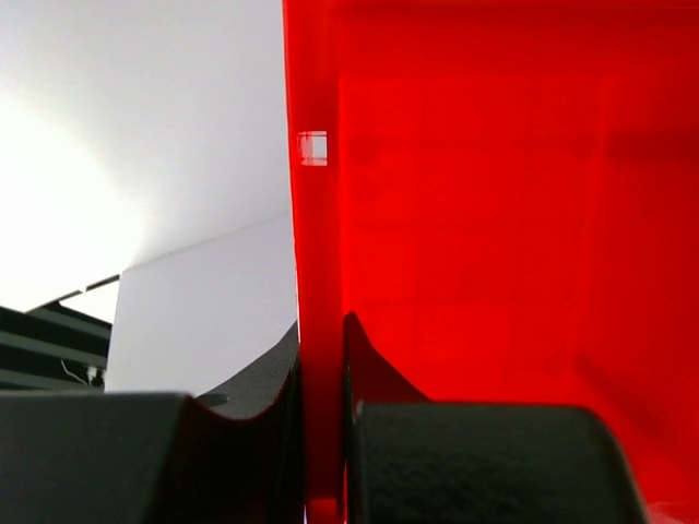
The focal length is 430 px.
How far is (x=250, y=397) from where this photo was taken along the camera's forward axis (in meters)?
0.074

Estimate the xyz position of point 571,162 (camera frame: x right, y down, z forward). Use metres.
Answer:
(0.095, -0.044, 0.180)

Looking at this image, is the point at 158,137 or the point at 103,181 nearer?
the point at 158,137

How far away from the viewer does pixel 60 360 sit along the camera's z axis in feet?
5.565

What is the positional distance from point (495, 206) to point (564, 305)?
0.191 ft

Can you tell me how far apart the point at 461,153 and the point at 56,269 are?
0.860 m

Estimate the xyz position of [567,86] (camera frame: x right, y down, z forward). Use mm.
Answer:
(88, -72, 170)

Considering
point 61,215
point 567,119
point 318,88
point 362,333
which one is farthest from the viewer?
point 61,215

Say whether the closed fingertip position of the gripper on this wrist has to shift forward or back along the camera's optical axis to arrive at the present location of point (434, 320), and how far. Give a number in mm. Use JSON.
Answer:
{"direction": "forward", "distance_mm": 44}

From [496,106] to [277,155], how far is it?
1.780 feet

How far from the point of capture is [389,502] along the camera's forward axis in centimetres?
3.0

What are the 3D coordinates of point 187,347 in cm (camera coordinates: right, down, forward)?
(-27.0, 13.9, 71.6)

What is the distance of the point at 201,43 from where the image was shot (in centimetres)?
50.0

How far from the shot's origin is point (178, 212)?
734 millimetres

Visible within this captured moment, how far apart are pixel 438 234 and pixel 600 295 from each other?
0.079 meters

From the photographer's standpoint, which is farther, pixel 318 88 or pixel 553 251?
pixel 553 251

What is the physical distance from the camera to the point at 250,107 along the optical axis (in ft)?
1.930

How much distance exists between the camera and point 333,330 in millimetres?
94

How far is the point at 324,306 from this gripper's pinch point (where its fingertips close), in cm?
5.7

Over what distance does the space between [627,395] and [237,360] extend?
1.951 ft

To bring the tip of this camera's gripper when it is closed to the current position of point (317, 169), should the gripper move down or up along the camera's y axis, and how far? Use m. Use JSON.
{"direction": "up", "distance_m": 0.037}

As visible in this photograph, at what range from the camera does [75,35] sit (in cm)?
45.5

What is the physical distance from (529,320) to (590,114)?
0.302 ft

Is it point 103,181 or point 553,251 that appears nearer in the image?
point 553,251

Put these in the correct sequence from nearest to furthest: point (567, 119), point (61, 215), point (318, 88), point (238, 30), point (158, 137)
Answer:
1. point (318, 88)
2. point (567, 119)
3. point (238, 30)
4. point (158, 137)
5. point (61, 215)

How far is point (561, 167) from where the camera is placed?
180mm

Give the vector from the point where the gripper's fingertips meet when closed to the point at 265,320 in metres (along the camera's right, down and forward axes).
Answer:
(-0.131, 0.075, 0.565)
